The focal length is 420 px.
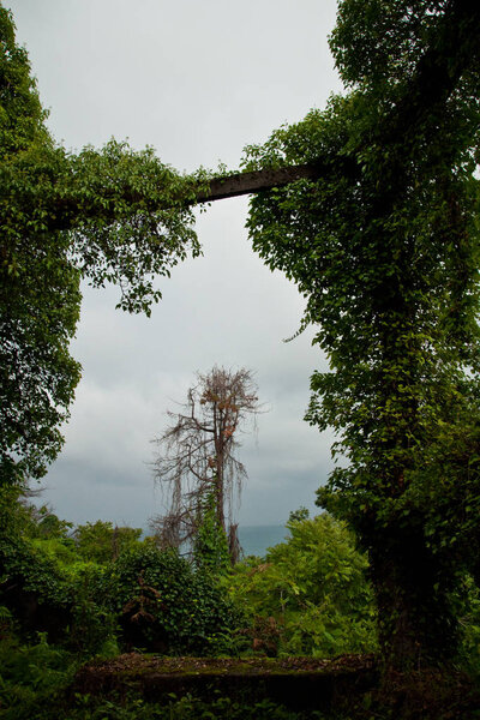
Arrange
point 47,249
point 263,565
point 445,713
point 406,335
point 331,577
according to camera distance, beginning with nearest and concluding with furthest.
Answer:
point 445,713 < point 406,335 < point 47,249 < point 331,577 < point 263,565

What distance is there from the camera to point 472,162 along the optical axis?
5406 millimetres

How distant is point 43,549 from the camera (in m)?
14.8

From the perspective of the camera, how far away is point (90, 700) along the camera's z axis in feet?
14.5

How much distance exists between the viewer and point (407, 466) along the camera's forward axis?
5789mm

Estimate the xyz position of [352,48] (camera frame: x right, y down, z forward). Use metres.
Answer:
(1.71, -4.76, 6.49)

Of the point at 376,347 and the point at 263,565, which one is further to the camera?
the point at 263,565

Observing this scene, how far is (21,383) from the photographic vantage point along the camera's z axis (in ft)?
32.9

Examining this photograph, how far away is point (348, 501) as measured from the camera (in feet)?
19.4

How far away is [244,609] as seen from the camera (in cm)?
948

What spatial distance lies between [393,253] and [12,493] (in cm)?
1157

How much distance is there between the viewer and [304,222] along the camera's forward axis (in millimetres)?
7816

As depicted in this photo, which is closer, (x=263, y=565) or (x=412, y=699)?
(x=412, y=699)

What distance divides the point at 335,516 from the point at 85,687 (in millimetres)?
3653

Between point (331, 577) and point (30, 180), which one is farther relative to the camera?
point (331, 577)

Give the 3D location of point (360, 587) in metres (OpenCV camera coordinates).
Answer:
(2.66, 5.01, 9.35)

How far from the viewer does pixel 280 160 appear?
816cm

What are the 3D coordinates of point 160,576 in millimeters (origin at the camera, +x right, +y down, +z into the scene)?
(-1713, 4650, 9117)

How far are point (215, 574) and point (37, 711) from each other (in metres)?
9.61

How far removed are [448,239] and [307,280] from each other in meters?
2.27

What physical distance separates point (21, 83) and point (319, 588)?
14.3m

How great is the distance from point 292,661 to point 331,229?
6608 mm

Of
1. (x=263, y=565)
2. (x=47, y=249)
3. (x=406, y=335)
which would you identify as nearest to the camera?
(x=406, y=335)
